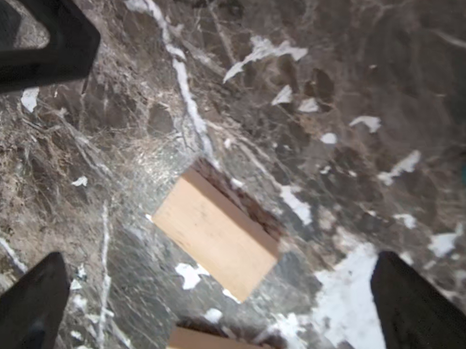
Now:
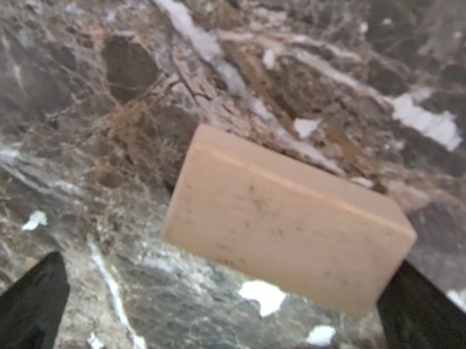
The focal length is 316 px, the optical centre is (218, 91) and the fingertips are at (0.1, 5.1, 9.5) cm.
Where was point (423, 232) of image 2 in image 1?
[283, 267]
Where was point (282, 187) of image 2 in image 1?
[217, 211]
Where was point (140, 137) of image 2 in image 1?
[152, 157]
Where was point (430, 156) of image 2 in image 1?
[294, 224]
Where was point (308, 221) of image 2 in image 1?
[225, 233]
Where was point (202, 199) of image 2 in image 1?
[177, 203]
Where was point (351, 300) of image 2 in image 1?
[238, 287]
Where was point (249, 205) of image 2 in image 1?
[199, 214]
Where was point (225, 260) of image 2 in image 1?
[179, 241]
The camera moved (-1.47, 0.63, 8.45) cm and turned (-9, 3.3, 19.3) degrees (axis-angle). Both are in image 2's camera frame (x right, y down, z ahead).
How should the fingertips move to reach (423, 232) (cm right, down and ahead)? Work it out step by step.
Match in image 1: (283, 267)
Lens distortion: small
Corrected for the turn = (283, 267) rotated by (9, -3.3, -19.3) degrees = (303, 180)
Shift in x = 303 - 423 = -120 px
Pixels from centre = 303 - 218 = 85 px
Depth = (focal length * move right - pixels from centre * move ahead) / shift = (316 * (-1.47) - 85 * 8.45) / (-120) = (-464.52 - 718.25) / (-120) = -1182.77 / (-120) = 9.9 cm
Right of the camera ≈ 6.4 cm
Down from the camera ≈ 4.1 cm
Offset = (right, down, depth) - fingertips = (6.4, 4.1, 9.9) - (0.1, 5.1, 9.5) = (6.3, -1.0, 0.4) cm
Between the fingers? no
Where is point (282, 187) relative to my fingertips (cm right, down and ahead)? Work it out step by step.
Match in image 1: (217, 211)
Lens distortion: small, but non-square pixels can throw off triangulation
Estimated depth ≈ 7.7 cm
Right of the camera ≈ 1.6 cm
Down from the camera ≈ 2.2 cm
Offset = (right, down, depth) - fingertips = (1.6, 2.2, 7.7) - (0.1, 5.1, 9.5) = (1.5, -2.9, -1.8) cm
Between the fingers? no
